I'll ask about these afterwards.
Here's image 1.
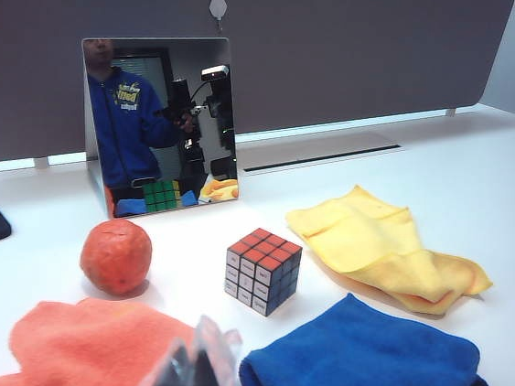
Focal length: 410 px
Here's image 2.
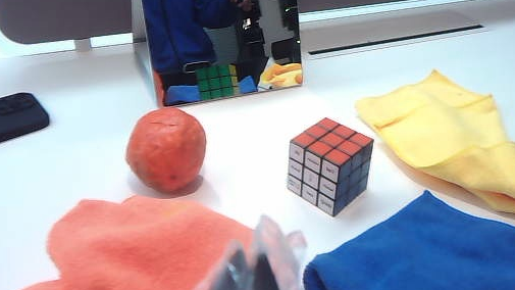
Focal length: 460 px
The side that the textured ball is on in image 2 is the left.
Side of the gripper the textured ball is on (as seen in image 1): left
